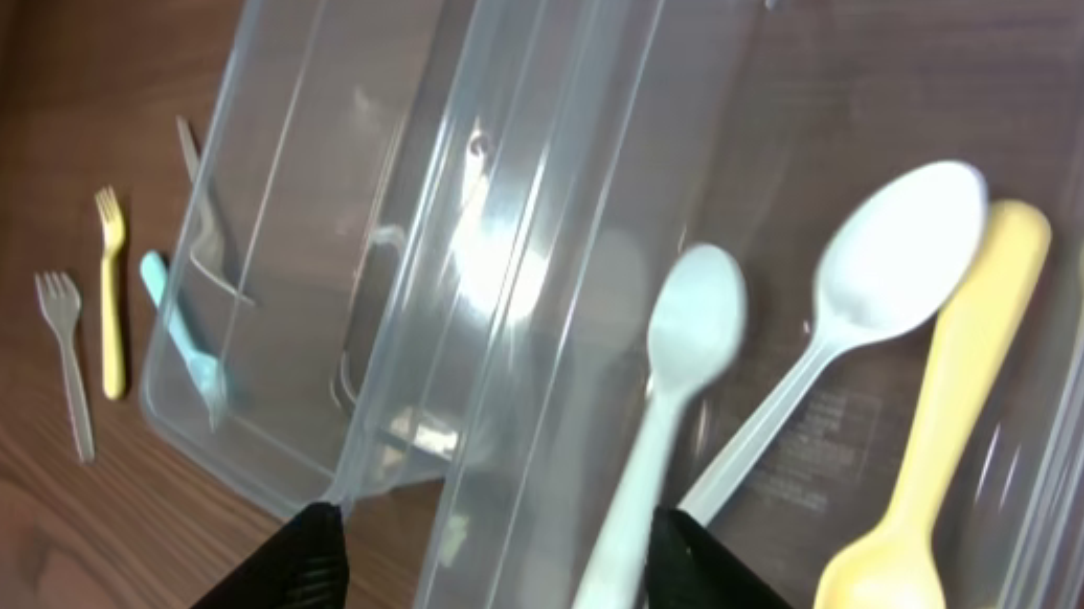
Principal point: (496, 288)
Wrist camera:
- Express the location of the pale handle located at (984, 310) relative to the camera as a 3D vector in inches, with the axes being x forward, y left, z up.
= (7.8, -5.7, -0.3)
